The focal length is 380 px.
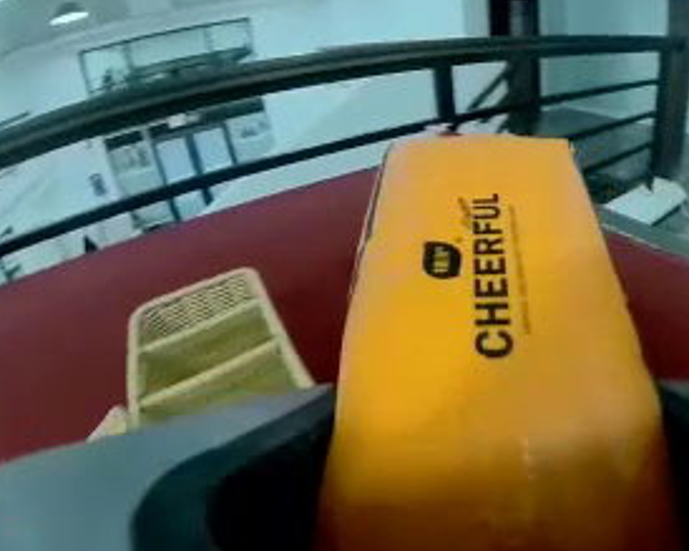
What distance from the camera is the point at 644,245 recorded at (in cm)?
40.7

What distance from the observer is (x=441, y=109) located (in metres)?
1.024

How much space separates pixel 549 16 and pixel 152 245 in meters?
4.974

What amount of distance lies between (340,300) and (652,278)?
1.329 feet

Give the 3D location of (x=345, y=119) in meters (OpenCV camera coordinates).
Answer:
(-0.032, -0.979, 2.345)

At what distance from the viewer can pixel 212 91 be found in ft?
2.650

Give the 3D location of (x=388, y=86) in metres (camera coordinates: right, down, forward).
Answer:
(0.228, -1.220, 2.299)

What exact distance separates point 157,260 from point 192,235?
0.286 feet

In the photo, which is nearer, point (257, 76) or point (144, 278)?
point (144, 278)

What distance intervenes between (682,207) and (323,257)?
2.270m

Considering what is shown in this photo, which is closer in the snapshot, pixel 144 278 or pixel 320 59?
pixel 144 278

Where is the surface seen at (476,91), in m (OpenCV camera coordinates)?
(0.942, -1.403, 2.547)

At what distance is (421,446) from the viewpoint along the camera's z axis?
7.9cm

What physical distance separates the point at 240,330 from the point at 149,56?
727.1 cm

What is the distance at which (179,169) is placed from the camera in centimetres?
805.6

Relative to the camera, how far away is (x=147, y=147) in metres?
7.588

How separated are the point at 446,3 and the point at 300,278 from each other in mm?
4043

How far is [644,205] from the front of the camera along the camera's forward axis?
1659mm

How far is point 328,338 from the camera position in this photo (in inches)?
17.62

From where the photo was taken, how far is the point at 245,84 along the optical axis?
818 mm
